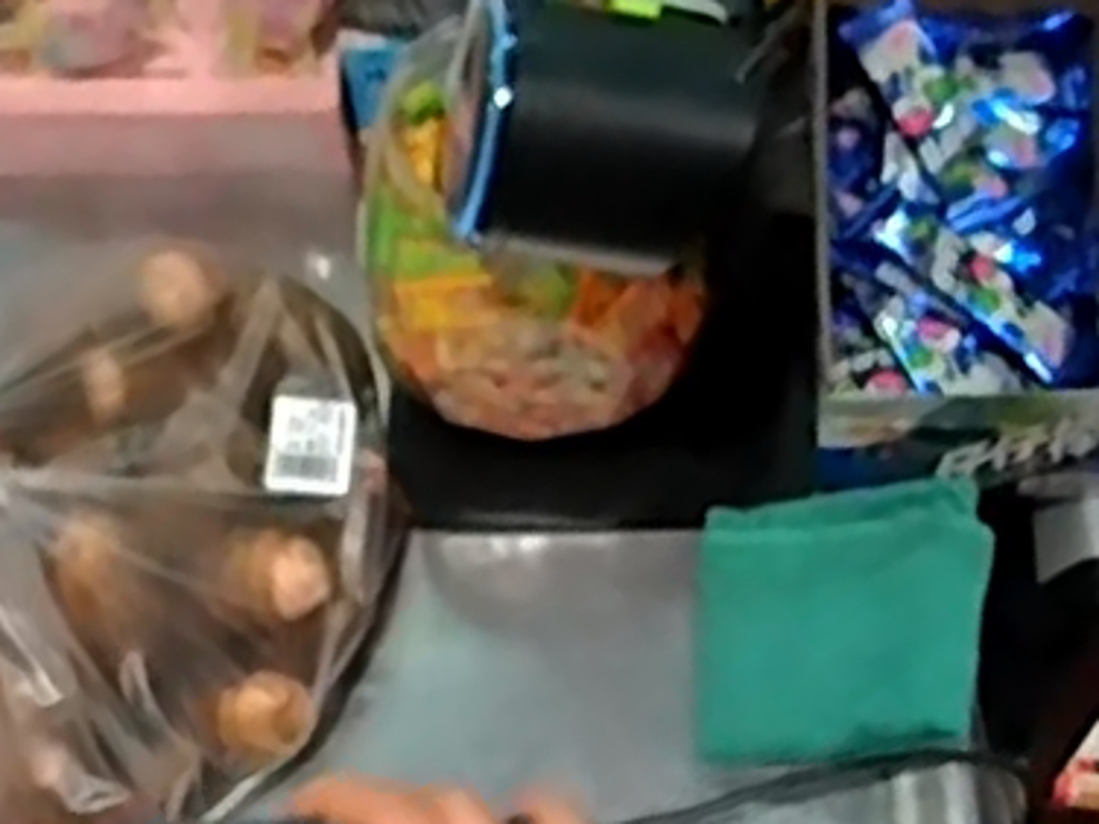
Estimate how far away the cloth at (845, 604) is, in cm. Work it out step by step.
Opposite edges: (696, 619), (982, 619)
Real span ≈ 10.8 cm
Apparent span = 982 − 696 = 286 px
Focal length ≈ 1700 px
Distance from the camera = focal length × real span / apparent span = 1700 × 10.8 / 286 = 64.2 cm
